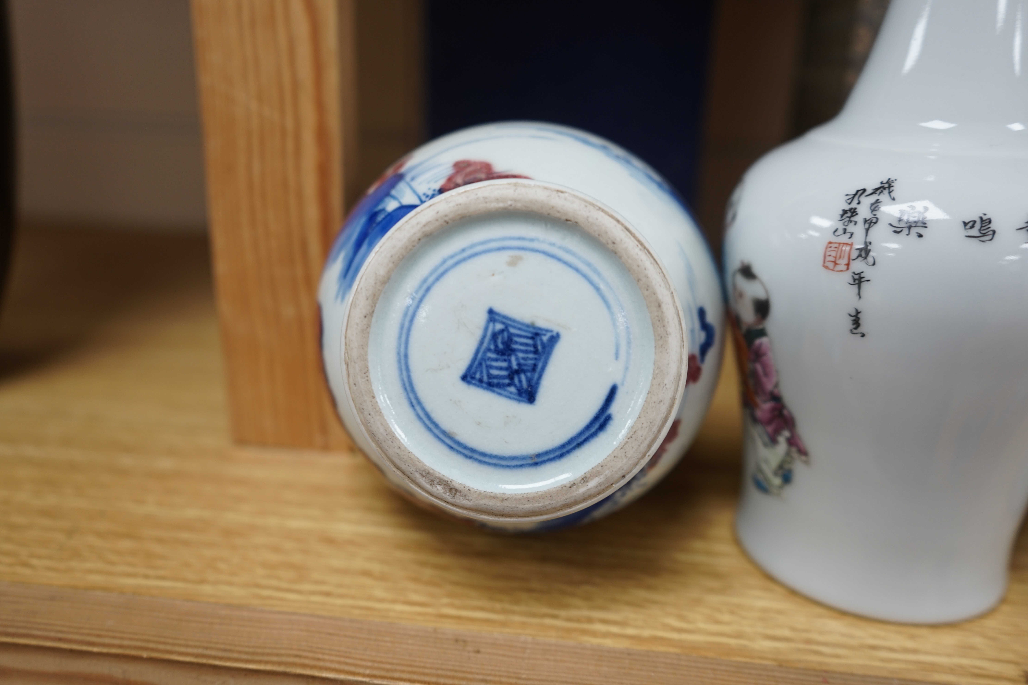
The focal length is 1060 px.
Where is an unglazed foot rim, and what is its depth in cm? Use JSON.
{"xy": [654, 302], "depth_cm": 24.1}
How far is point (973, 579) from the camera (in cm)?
27.5
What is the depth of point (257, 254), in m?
0.32
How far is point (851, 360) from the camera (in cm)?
25.5
